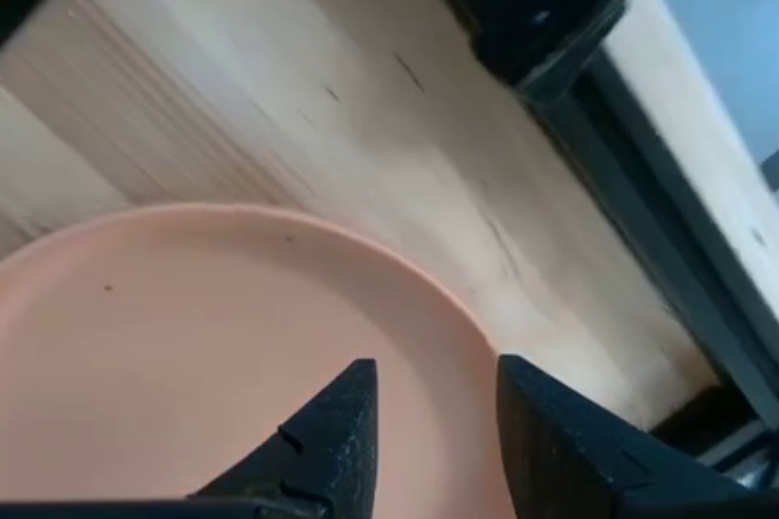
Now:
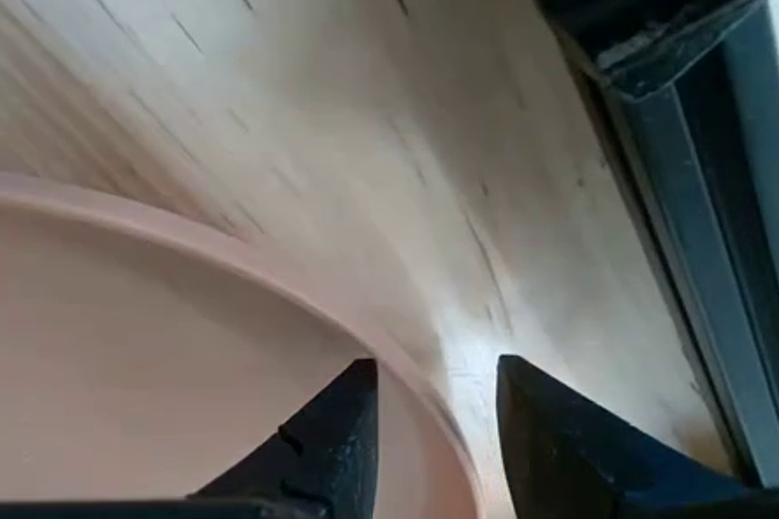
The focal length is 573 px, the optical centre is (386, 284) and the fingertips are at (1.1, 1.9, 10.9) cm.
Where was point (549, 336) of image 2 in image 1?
[548, 282]
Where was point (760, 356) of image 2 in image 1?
[697, 278]
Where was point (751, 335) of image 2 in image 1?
[684, 263]
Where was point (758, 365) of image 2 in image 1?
[699, 286]
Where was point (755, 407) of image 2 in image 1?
[713, 326]
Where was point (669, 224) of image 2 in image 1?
[601, 187]
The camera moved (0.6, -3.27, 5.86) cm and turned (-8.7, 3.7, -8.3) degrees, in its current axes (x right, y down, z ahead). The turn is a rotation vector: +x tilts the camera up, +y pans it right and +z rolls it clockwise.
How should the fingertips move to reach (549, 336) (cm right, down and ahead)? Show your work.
Same point in image 1: (548, 282)
Lens distortion: small
With the camera's turn undone = (548, 282) rotated by (8.7, -3.7, 8.3) degrees = (515, 216)
Parallax in y = 216 − 336 = -120 px
Pixels from centre = 216 − 284 = -68 px
Depth = (focal length × move down − pixels from centre × move ahead) / parallax = (573 × (-3.27) − (-68) × 5.86) / (-120) = (-1873.71 − (-398.48)) / (-120) = -1475.23 / (-120) = 12.3 cm
Right of the camera = (x − centre x) × depth / focal length = (549 − 386) × 12.3 / 573 = 3.5 cm
Down from the camera = (y − centre y) × depth / focal length = (336 − 284) × 12.3 / 573 = 1.1 cm
From the fingertips = (right, down, depth) − fingertips = (3.5, 1.1, 12.3) − (1.1, 1.9, 10.9) = (2.4, -0.8, 1.4) cm
If I closed now, would that point be between the fingertips? maybe
